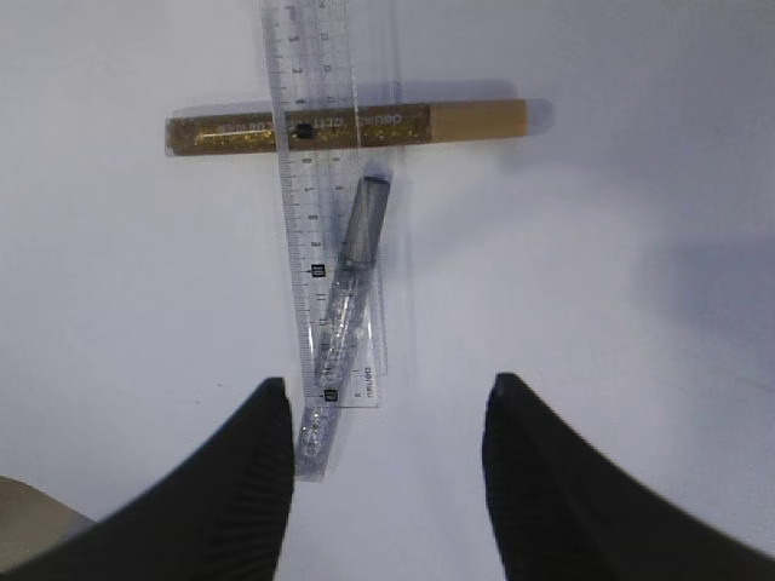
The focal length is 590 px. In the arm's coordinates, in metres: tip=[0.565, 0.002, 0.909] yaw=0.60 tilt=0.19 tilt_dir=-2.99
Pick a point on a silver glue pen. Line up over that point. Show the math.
Silver glue pen: at (356, 263)
Going straight down, the gripper lands at: (429, 238)
Error right in the image ≈ -0.026 m
Error up in the image ≈ -0.008 m
Image right, in the arm's axes = (cos(yaw), sin(yaw)) = (cos(0.60), sin(0.60)) = (0.825, 0.565)
Image up, in the arm's axes = (-sin(yaw), cos(yaw)) = (-0.565, 0.825)
Move = error right · image right + error up · image up = -0.026 · (0.825, 0.565) + (-0.008) · (-0.565, 0.825) = (-0.017, -0.021) m
New position = tip + move = (0.565, 0.002) + (-0.017, -0.021) = (0.548, -0.019) m
Length of the move = √((-0.017)² + (-0.021)²) = 0.027 m
Lined up to begin with (within 0.02 m)? 0.027 ≥ 0.02, so no
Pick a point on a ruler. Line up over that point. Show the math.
Ruler: at (305, 30)
Going straight down, the gripper lands at: (429, 238)
Error right in the image ≈ -0.043 m
Error up in the image ≈ 0.072 m
Image right, in the arm's axes = (cos(yaw), sin(yaw)) = (cos(0.60), sin(0.60)) = (0.825, 0.565)
Image up, in the arm's axes = (-sin(yaw), cos(yaw)) = (-0.565, 0.825)
Move = error right · image right + error up · image up = -0.043 · (0.825, 0.565) + 0.072 · (-0.565, 0.825) = (-0.076, 0.035) m
New position = tip + move = (0.565, 0.002) + (-0.076, 0.035) = (0.489, 0.037) m
Length of the move = √((-0.076)² + 0.035²) = 0.084 m
Lined up to begin with (within 0.02 m)? 0.084 ≥ 0.02, so no
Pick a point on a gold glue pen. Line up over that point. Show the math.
Gold glue pen: at (415, 124)
Going straight down, the gripper lands at: (429, 238)
Error right in the image ≈ -0.005 m
Error up in the image ≈ 0.042 m
Image right, in the arm's axes = (cos(yaw), sin(yaw)) = (cos(0.60), sin(0.60)) = (0.825, 0.565)
Image up, in the arm's axes = (-sin(yaw), cos(yaw)) = (-0.565, 0.825)
Move = error right · image right + error up · image up = -0.005 · (0.825, 0.565) + 0.042 · (-0.565, 0.825) = (-0.028, 0.032) m
New position = tip + move = (0.565, 0.002) + (-0.028, 0.032) = (0.537, 0.034) m
Length of the move = √((-0.028)² + 0.032²) = 0.043 m
Lined up to begin with (within 0.02 m)? 0.043 ≥ 0.02, so no
